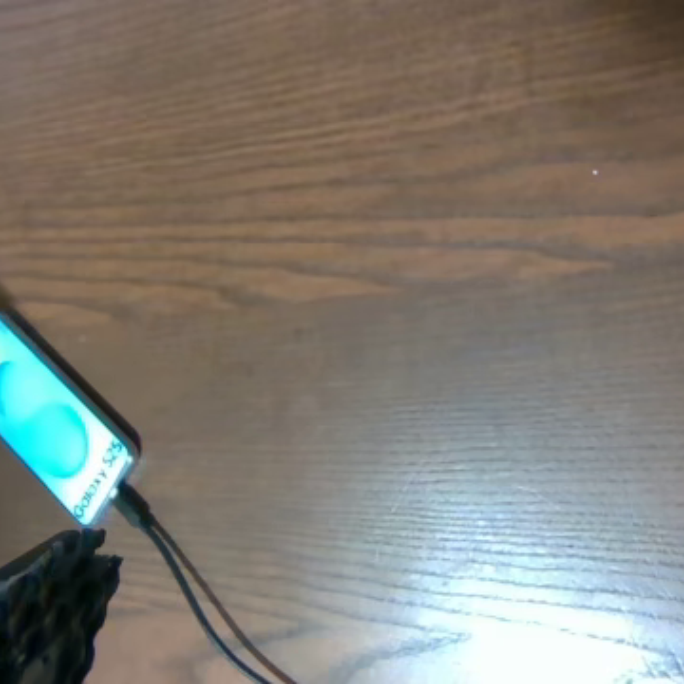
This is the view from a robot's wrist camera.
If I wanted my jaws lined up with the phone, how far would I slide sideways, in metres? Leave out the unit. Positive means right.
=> -0.199
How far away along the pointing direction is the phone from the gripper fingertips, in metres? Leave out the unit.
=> 0.250
